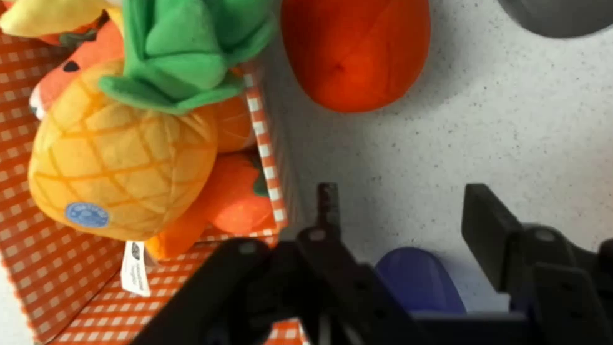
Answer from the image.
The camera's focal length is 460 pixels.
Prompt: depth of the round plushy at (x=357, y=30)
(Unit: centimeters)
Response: That's 19.6 centimeters.

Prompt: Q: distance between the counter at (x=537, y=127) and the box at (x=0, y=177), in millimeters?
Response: It's about 311 millimeters.

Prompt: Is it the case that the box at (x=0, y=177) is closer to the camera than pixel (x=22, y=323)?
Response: Yes.

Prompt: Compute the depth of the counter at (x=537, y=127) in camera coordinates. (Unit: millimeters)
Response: 266 millimeters.

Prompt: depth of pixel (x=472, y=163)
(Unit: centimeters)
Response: 28.3 centimeters from the camera.

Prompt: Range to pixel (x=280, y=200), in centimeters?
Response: Pixel (x=280, y=200) sits about 20.9 centimeters away.

